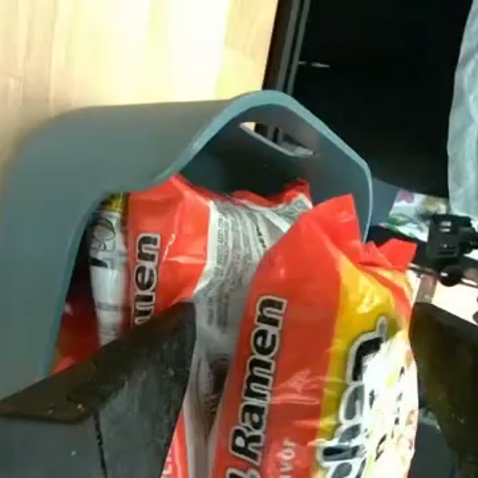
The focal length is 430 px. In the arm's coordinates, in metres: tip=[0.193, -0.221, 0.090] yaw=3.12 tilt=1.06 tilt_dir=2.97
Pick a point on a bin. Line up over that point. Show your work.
Bin: at (98, 174)
Going straight down, the gripper lands at: (299, 318)
Gap right in the image ≈ -0.014 m
Gap up in the image ≈ 0.035 m
Image right, in the arm's axes = (cos(yaw), sin(yaw)) = (cos(3.12), sin(3.12)) = (-1.000, 0.022)
Image up, in the arm's axes = (-sin(yaw), cos(yaw)) = (-0.022, -1.000)
Move = gap right * image right + gap up * image up = -0.014 * (-1.000, 0.022) + 0.035 * (-0.022, -1.000) = (0.013, -0.035) m
Goal = tip + move = (0.193, -0.221) + (0.013, -0.035) = (0.206, -0.256) m
Distance to move = sqrt(0.013^2 + (-0.035)^2) = 0.037 m
Already lined up (within 0.02 m)? 0.037 >= 0.02, so no
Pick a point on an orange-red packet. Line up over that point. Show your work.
Orange-red packet: at (323, 359)
Going straight down, the gripper lands at: (299, 318)
Gap right in the image ≈ -0.011 m (measured parallel to the ground, though from here the point appears right of the landing spot)
Gap up in the image ≈ 0.000 m
Image right, in the arm's axes = (cos(yaw), sin(yaw)) = (cos(3.12), sin(3.12)) = (-1.000, 0.022)
Image up, in the arm's axes = (-sin(yaw), cos(yaw)) = (-0.022, -1.000)
Move = gap right * image right + gap up * image up = -0.011 * (-1.000, 0.022) + 0.000 * (-0.022, -1.000) = (0.011, 0.000) m
Goal = tip + move = (0.193, -0.221) + (0.011, 0.000) = (0.204, -0.221) m
Distance to move = sqrt(0.011^2 + 0.000^2) = 0.011 m
Already lined up (within 0.02 m)? 0.011 < 0.02, so yes
